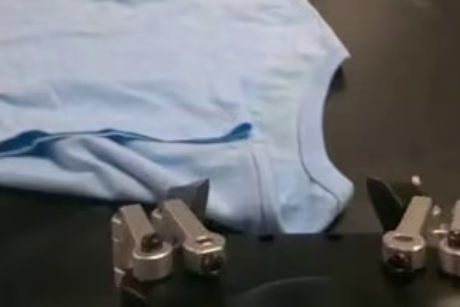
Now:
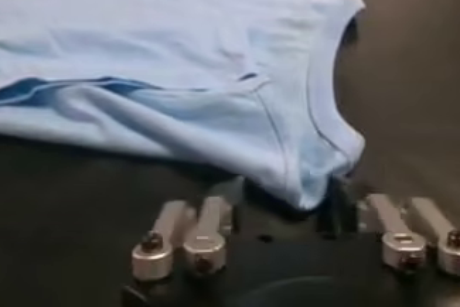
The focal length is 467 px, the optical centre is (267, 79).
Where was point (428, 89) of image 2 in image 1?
[364, 133]
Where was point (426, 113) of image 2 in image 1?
[363, 157]
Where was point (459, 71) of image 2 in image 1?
[393, 113]
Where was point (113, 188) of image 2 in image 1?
[51, 259]
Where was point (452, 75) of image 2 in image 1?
[386, 117]
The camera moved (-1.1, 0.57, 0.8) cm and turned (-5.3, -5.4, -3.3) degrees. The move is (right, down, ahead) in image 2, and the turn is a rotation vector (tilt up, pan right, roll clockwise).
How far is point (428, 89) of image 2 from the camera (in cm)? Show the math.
In image 1: (364, 133)
Lens distortion: small
Without the rotation = (364, 133) rotated by (5.3, 5.4, 3.3) degrees = (408, 97)
Shift in x = 408 − 428 = -20 px
Pixels from centre = 408 − 267 = 141 px
Depth = (focal length × move right − pixels from centre × move ahead) ÷ shift = (467 × (-1.1) − 141 × 0.8) ÷ (-20) = (-513.7 − 112.8) ÷ (-20) = -626.5 ÷ (-20) = 31.3 cm
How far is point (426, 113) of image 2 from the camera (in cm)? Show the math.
In image 1: (363, 157)
Lens distortion: small
Without the rotation = (363, 157) rotated by (5.3, 5.4, 3.3) degrees = (405, 121)
Shift in x = 405 − 426 = -21 px
Pixels from centre = 405 − 267 = 138 px
Depth = (focal length × move right − pixels from centre × move ahead) ÷ shift = (467 × (-1.1) − 138 × 0.8) ÷ (-21) = (-513.7 − 110.4) ÷ (-21) = -624.1 ÷ (-21) = 29.7 cm
